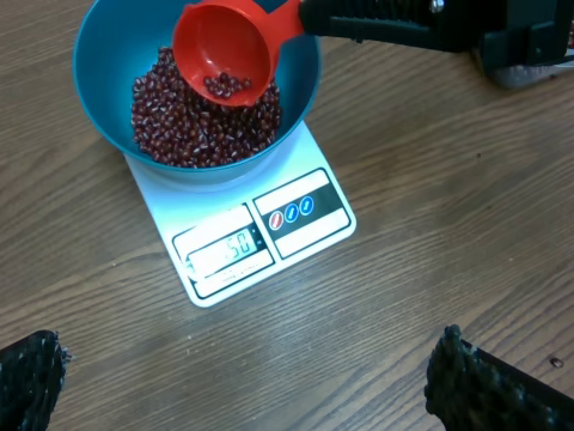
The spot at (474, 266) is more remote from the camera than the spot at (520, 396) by 28.2 cm.
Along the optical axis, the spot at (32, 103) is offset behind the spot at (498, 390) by 26.4 cm.
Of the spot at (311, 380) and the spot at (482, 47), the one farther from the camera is the spot at (311, 380).
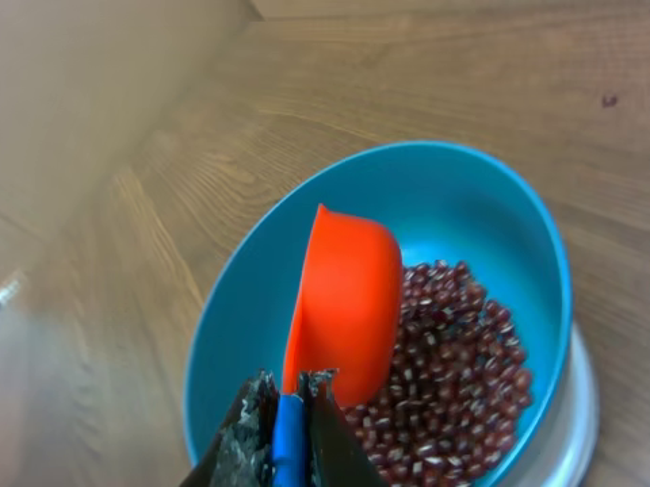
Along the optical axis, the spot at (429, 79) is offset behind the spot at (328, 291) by 28.1 cm.
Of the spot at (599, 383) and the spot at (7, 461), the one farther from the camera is the spot at (7, 461).
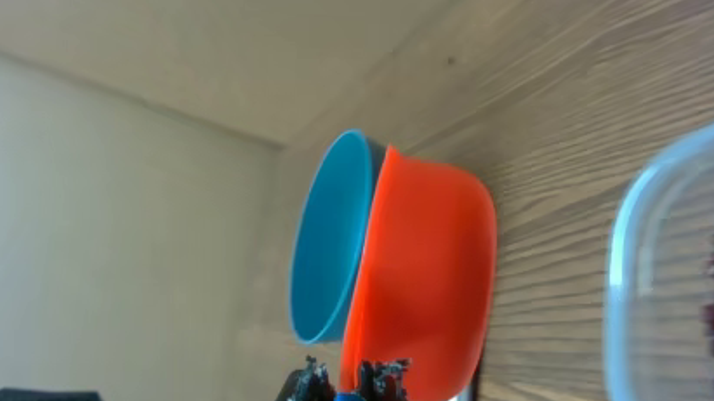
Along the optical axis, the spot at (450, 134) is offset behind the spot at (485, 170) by 7.3 cm.
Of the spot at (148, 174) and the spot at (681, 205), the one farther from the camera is the spot at (148, 174).
